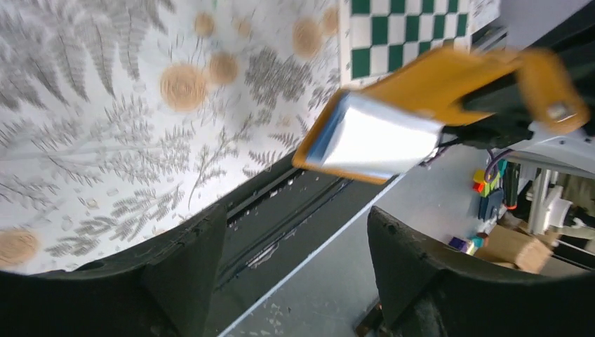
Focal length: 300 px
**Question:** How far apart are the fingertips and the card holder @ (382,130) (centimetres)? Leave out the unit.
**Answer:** 10

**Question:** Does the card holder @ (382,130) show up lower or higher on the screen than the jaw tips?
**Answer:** higher

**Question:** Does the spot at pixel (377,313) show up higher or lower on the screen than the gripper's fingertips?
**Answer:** lower

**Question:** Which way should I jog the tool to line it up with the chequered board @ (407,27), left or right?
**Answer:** right

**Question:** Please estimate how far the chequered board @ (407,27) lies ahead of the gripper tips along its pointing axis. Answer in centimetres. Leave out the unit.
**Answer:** 35

